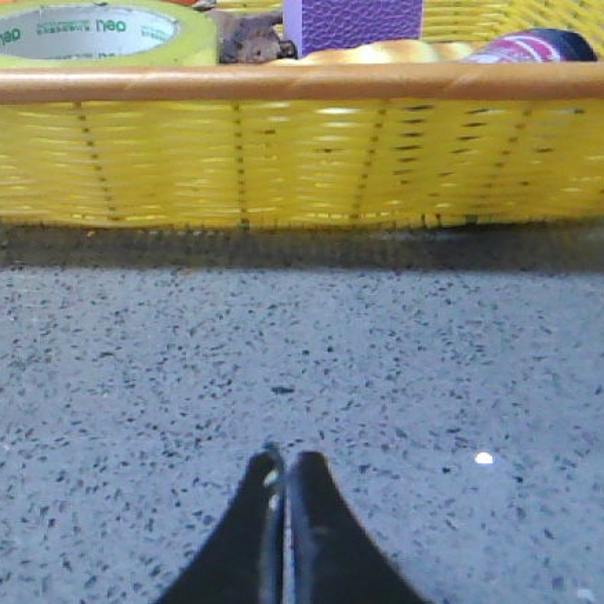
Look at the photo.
(1) How far off is the yellow basket located at (382, 145) from whoever took this picture? Answer in a sentence.
Solution: It's about 20.4 cm away.
(2) Is the purple block located at (315, 24) positioned less than 60 cm from the arm's fingertips?
Solution: yes
(3) how should the end effector move to reach the tape located at (64, 33), relative to itself
Answer in a sentence.
Solution: That's 9.7 cm to the left, 8.3 cm up and 23.4 cm forward.
(4) Sideways move to line up with the yellow basket located at (382, 145), please. Tell me briefly.
Solution: Close to 3.0 cm to the right.
